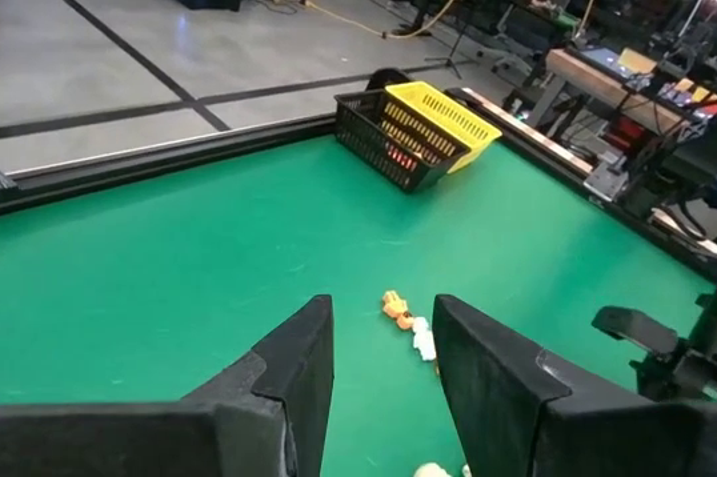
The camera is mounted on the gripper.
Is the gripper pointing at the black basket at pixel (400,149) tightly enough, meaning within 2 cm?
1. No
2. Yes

1

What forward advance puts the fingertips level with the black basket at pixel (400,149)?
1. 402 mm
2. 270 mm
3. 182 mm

1

